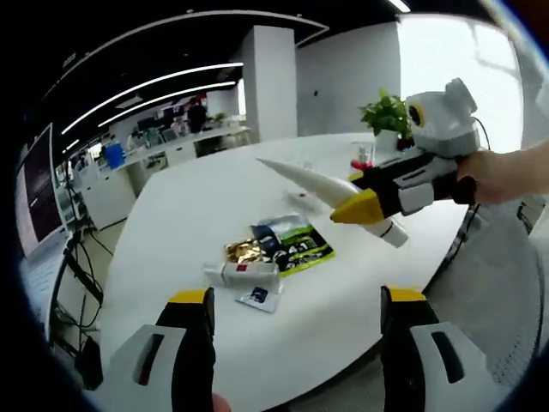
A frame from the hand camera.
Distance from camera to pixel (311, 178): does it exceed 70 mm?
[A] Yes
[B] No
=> A
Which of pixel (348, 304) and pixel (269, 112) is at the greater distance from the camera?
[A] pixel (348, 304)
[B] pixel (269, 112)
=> B
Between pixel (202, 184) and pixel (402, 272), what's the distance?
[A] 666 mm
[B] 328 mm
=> A
